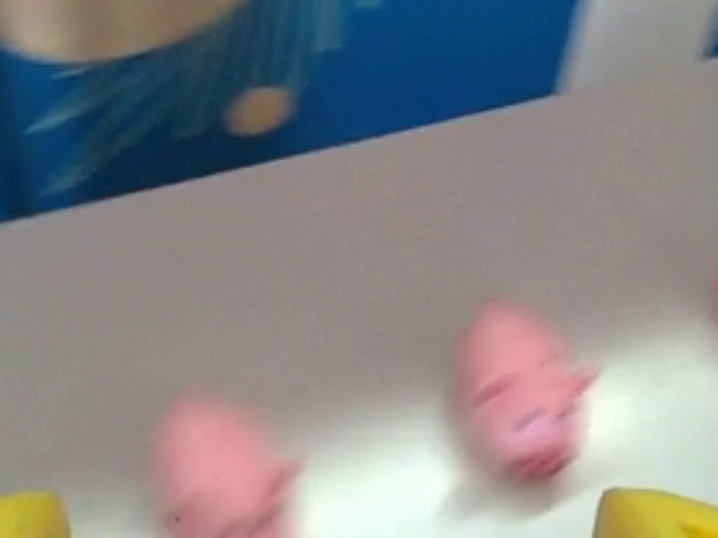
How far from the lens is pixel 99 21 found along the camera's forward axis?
1.691ft

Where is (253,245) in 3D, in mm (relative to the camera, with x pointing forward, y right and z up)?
(340, -36, 8)

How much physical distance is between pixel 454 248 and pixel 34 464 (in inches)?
5.99

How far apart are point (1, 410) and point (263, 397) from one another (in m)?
0.07

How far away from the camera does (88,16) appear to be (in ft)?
1.67

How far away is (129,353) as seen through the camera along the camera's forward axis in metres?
0.30

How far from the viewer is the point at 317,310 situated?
1.055ft

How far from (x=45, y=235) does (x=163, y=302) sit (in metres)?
0.05

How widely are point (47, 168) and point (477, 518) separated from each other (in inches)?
14.90

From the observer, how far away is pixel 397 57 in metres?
0.62

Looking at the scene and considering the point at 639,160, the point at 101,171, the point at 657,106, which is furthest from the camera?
the point at 101,171

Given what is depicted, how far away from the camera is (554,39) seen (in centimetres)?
67.1

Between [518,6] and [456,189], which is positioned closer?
[456,189]

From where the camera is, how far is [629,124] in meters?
0.41

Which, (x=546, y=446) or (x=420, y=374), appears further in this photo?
(x=420, y=374)

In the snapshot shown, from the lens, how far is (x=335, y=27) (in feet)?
1.92

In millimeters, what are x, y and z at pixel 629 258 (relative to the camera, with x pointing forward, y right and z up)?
(350, 92, 4)

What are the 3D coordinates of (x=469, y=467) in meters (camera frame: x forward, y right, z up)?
(0.286, 0.030, -0.054)

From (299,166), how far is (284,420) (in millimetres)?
113

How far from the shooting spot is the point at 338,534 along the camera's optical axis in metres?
0.27

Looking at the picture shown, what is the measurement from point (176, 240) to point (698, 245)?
181 mm

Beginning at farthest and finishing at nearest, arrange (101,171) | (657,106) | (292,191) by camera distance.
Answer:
1. (101,171)
2. (657,106)
3. (292,191)

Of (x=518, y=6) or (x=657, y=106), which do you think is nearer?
(x=657, y=106)
